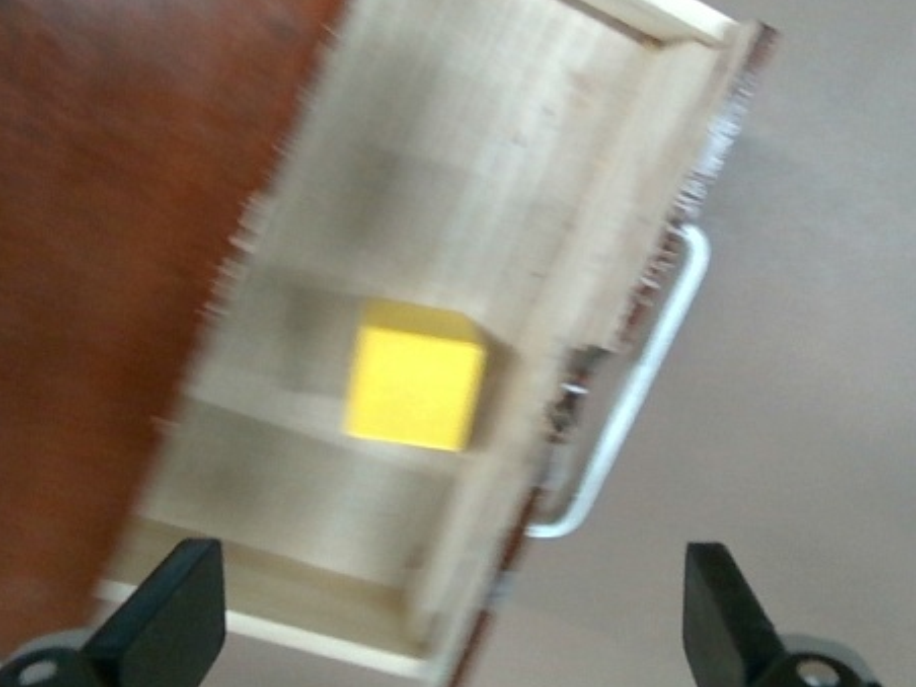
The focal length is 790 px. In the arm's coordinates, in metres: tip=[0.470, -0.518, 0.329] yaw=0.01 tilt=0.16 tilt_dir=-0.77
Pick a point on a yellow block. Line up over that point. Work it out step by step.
Yellow block: at (418, 363)
Spot straight below the gripper: (431, 359)
Offset right in the picture ~ -0.006 m
Offset up in the picture ~ -0.002 m
Picture right, in the arm's axes = (cos(yaw), sin(yaw)) = (cos(0.01), sin(0.01)) = (1.000, 0.010)
Picture up, in the arm's axes = (-sin(yaw), cos(yaw)) = (-0.010, 1.000)
Move = offset right * picture right + offset up * picture up = -0.006 * (1.000, 0.010) + (-0.002) * (-0.010, 1.000) = (-0.006, -0.002) m
Target = tip + move = (0.470, -0.518) + (-0.006, -0.002) = (0.464, -0.520) m
Length of the move = sqrt((-0.006)**2 + (-0.002)**2) = 0.006 m
Lined up already (within 0.02 m)? 0.006 < 0.02, so yes
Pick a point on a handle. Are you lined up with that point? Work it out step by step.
Handle: at (566, 521)
Spot straight below the gripper: (431, 359)
Offset right in the picture ~ 0.060 m
Offset up in the picture ~ -0.090 m
Picture right, in the arm's axes = (cos(yaw), sin(yaw)) = (cos(0.01), sin(0.01)) = (1.000, 0.010)
Picture up, in the arm's axes = (-sin(yaw), cos(yaw)) = (-0.010, 1.000)
Move = offset right * picture right + offset up * picture up = 0.060 * (1.000, 0.010) + (-0.090) * (-0.010, 1.000) = (0.061, -0.089) m
Target = tip + move = (0.470, -0.518) + (0.061, -0.089) = (0.531, -0.607) m
Length of the move = sqrt(0.061**2 + (-0.089)**2) = 0.108 m
Lined up (within 0.02 m)? 0.108 >= 0.02, so no
